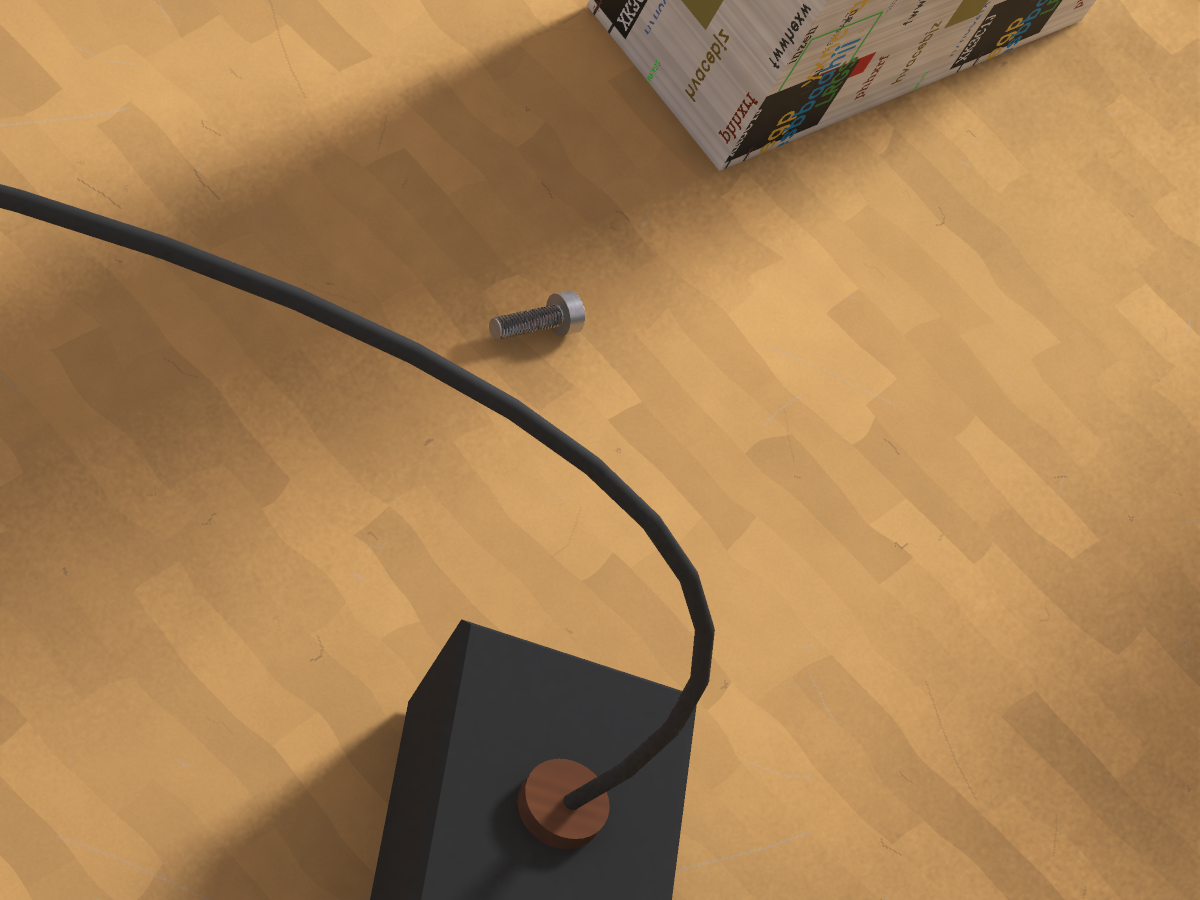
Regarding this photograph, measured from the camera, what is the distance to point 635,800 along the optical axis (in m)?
0.734

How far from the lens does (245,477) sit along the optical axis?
797 millimetres

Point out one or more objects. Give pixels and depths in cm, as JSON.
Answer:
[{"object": "bolt", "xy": [552, 316], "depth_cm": 85.2}]

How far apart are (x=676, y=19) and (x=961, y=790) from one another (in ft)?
0.756

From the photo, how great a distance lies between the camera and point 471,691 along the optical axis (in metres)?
0.734

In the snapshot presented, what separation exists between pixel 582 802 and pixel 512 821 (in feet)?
0.053

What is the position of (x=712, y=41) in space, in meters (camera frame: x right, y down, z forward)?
(0.031, -0.112, 0.897)

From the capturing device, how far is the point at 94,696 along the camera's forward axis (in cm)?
74.8

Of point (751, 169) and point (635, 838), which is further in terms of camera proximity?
point (751, 169)

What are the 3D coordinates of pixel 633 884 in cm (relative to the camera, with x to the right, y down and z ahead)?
(0.7, 9.6, 72.2)

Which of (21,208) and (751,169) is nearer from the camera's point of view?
(21,208)

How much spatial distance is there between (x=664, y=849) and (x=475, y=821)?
4.5cm

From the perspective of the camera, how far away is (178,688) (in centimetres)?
75.7

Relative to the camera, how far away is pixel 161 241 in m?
0.555

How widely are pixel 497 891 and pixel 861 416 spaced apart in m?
0.224

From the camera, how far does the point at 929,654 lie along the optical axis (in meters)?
0.845

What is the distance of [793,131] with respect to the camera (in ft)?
3.035

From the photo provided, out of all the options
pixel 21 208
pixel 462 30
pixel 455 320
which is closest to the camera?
pixel 21 208
